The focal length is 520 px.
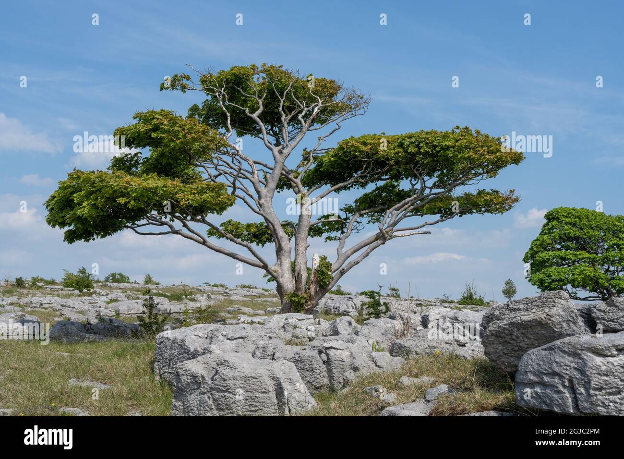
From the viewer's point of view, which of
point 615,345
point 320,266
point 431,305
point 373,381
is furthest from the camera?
point 431,305

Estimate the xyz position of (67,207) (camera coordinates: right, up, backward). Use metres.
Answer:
(-9.07, 0.81, -19.31)

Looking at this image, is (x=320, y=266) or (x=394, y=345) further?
(x=320, y=266)

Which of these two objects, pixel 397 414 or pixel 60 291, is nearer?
pixel 397 414

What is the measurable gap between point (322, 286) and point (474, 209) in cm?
833

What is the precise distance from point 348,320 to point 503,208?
13995mm

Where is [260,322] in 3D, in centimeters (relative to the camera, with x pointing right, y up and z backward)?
(-149, -270, -1504)

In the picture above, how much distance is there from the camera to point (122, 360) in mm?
11703

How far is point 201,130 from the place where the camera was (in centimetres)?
2067

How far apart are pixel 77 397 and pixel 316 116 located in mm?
20019

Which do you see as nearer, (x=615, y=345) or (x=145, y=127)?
(x=615, y=345)

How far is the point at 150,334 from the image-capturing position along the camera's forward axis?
16234 millimetres

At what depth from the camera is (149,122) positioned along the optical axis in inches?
843

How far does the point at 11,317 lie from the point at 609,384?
18518 millimetres

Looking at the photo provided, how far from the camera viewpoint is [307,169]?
2586 centimetres

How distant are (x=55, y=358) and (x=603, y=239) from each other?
68.1ft

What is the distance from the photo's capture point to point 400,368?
380 inches

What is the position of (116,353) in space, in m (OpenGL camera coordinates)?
(-4.83, -3.07, -12.89)

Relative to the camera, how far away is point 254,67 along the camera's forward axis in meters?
24.5

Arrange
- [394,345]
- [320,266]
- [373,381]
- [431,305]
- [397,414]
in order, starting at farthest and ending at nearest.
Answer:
1. [431,305]
2. [320,266]
3. [394,345]
4. [373,381]
5. [397,414]

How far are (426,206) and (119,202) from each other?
537 inches

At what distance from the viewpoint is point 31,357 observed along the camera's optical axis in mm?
12734

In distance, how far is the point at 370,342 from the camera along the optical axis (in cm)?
1119
